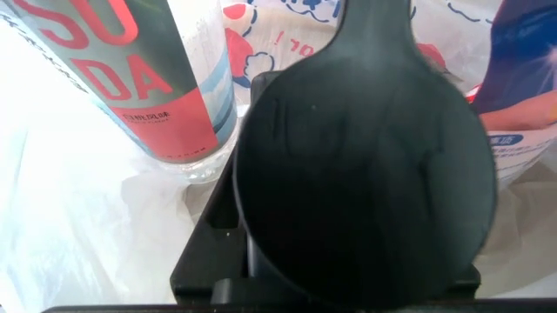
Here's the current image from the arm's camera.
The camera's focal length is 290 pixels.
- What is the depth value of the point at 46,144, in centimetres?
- roughly 16.7 cm
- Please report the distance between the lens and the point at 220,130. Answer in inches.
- roughly 5.3 in
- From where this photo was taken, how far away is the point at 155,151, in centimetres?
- roughly 12.8 cm
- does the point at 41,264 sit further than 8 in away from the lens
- no
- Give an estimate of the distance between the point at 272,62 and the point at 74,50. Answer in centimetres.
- roughly 16.6 cm
